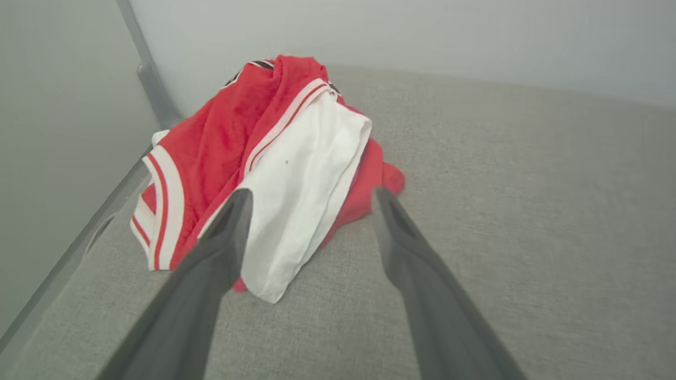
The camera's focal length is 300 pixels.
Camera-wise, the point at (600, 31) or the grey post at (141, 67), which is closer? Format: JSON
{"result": "point at (600, 31)"}
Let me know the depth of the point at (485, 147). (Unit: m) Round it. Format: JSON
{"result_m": 0.28}
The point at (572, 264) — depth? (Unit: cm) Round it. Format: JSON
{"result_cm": 21}
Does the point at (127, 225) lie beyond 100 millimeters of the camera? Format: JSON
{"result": true}
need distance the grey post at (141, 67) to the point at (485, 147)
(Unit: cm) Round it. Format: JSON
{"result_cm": 69}
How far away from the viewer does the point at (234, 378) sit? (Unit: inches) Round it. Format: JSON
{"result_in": 7}
